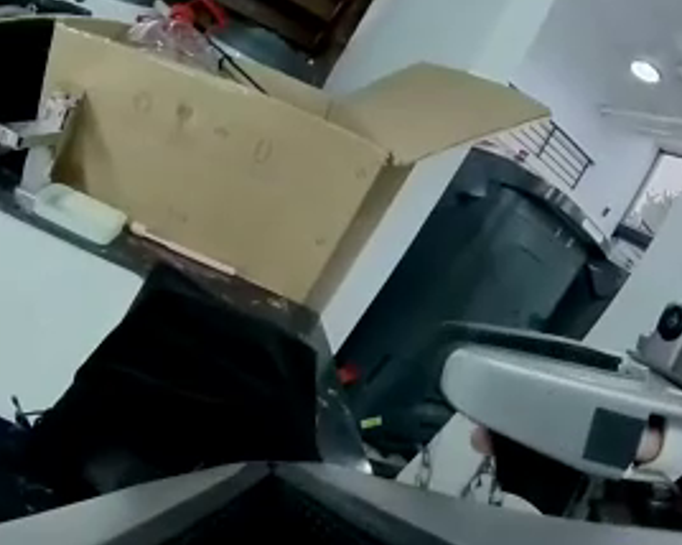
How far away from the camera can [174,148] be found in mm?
498

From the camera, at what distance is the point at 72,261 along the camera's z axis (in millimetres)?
411

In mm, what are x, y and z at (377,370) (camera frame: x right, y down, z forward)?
(110, 283, 1098)

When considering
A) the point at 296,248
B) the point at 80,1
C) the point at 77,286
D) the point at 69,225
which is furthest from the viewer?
the point at 80,1

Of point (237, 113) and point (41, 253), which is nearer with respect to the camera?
point (41, 253)

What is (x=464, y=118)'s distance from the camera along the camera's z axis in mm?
603

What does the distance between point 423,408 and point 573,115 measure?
527.4 centimetres

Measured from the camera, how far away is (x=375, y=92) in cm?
89.7

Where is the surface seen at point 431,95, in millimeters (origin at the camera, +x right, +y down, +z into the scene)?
(189, -357, 742)

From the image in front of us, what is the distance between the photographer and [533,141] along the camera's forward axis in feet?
16.043

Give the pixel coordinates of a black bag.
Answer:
[189, 368]

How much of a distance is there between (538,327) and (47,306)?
51.26 inches

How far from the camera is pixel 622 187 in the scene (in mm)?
5188

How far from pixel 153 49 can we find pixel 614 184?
6.381 meters

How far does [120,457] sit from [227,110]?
0.440m

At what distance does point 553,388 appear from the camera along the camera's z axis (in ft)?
0.419

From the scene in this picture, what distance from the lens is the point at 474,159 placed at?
0.992m

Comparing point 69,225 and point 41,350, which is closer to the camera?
point 41,350
